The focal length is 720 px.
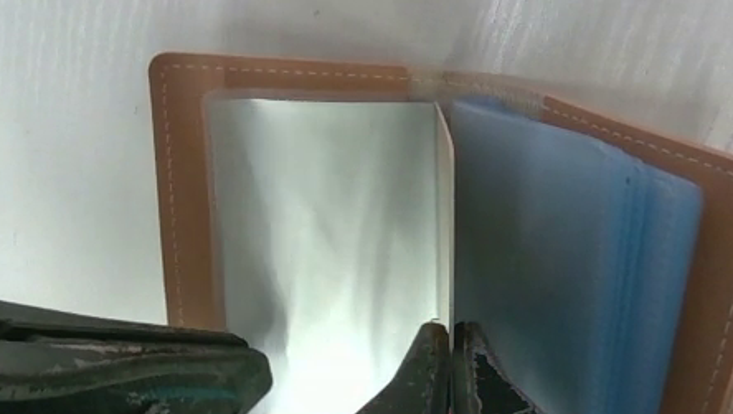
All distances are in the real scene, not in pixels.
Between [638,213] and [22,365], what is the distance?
0.348 ft

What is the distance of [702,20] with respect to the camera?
0.470 ft

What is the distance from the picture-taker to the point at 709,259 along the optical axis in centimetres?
11.8

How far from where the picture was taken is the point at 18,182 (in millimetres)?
228

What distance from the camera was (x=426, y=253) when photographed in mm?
179

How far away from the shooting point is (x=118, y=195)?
215mm

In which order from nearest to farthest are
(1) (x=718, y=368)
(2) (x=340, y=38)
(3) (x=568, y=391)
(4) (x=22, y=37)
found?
(1) (x=718, y=368) → (3) (x=568, y=391) → (2) (x=340, y=38) → (4) (x=22, y=37)

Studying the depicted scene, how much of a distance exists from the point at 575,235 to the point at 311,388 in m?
0.103

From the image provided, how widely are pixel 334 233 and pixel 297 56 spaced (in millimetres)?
44

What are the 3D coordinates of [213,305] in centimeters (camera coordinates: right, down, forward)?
(-4.2, 2.8, 20.7)

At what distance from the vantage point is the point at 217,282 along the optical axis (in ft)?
0.669

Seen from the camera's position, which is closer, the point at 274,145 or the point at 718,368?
the point at 718,368

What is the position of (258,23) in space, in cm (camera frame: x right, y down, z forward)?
(-2.6, -4.4, 18.2)

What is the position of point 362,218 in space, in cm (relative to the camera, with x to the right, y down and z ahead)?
(0.0, 0.3, 18.1)

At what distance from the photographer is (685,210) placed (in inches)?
4.58

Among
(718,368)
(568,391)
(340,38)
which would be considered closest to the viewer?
(718,368)

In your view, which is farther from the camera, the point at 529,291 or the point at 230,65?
the point at 230,65

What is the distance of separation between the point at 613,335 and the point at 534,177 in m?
0.035

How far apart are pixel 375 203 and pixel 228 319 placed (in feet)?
0.194

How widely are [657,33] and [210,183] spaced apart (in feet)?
0.383

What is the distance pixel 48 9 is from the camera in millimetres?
205

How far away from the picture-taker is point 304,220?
7.34 inches
